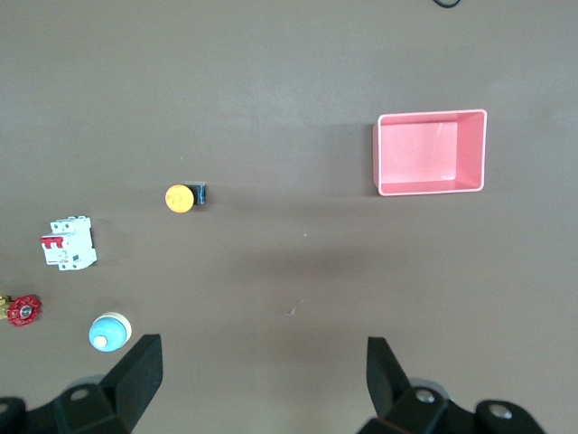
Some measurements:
Prompt: Tell me the distance from the viewpoint to point 299,132. (in m)
Response: 0.537 m

Prompt: depth check: point 247,53 vs point 177,405, which is farther
Response: Point 177,405

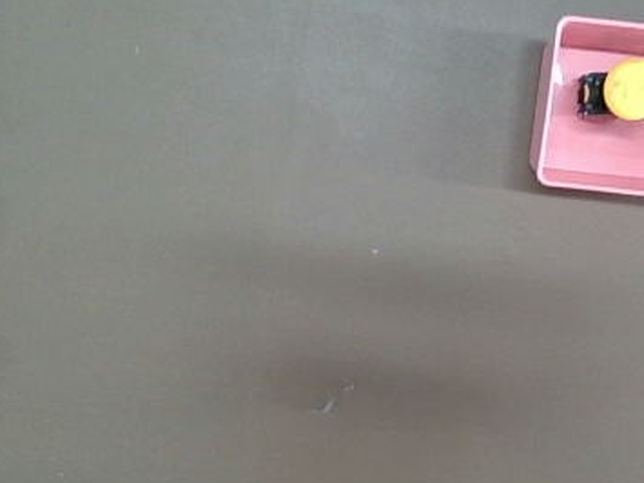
Prompt: Tell me the distance from the viewpoint to point 107,104. (in m)
Response: 0.553 m

